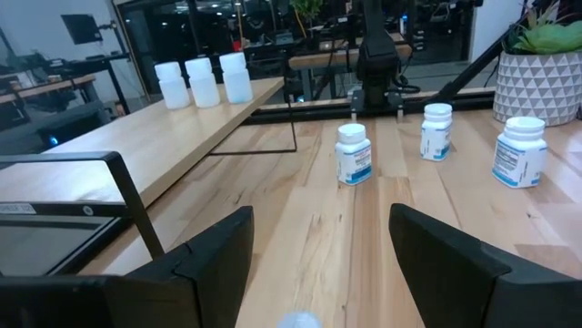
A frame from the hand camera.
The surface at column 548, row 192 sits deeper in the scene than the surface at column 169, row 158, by 12 cm.
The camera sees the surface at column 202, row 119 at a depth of 35 cm.
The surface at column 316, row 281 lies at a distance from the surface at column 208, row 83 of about 28 cm.
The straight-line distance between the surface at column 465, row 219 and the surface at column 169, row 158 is 33 cm.
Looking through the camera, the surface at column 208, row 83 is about 39 cm away.
